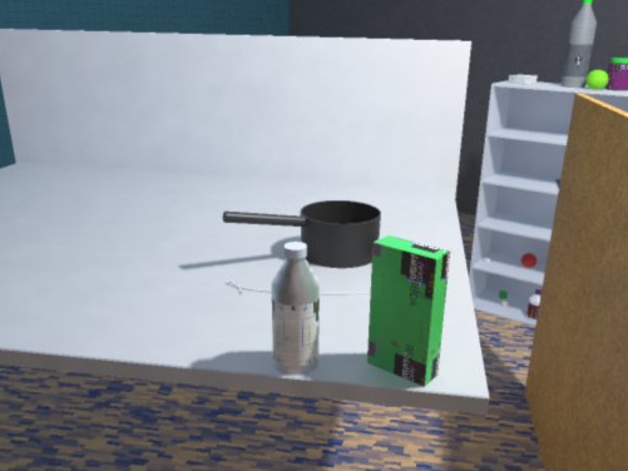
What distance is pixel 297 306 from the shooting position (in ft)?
2.547

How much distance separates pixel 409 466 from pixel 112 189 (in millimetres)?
1178

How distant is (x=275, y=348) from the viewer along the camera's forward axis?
2.679ft

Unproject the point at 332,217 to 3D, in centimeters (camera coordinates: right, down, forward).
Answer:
(4.3, -4.0, 131.0)

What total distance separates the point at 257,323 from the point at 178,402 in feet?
3.711

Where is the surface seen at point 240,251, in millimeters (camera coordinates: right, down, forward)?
(-159, 34, 1263)

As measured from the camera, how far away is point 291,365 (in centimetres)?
80.7

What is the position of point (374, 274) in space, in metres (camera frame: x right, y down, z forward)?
(0.082, 0.054, 0.792)

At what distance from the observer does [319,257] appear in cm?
118.3

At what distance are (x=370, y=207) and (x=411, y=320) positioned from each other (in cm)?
52.8

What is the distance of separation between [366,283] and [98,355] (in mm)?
492

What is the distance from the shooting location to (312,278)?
2.579 ft

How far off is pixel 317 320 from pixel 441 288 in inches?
6.96

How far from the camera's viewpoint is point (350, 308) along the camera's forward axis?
3.307 ft

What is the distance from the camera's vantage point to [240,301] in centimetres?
103.3

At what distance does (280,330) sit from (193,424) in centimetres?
119.1

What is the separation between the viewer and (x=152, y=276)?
1.134 m

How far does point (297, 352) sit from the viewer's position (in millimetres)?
800
